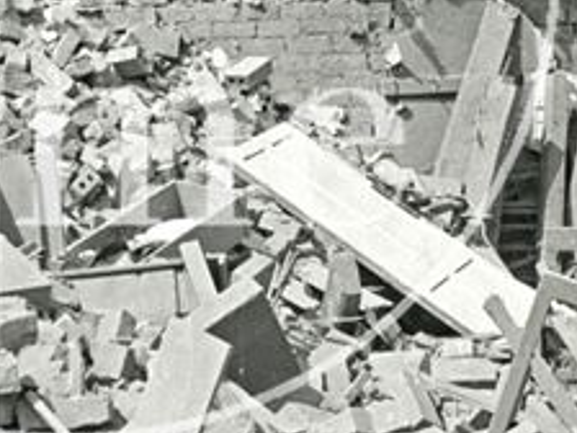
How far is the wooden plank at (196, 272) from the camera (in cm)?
741.4
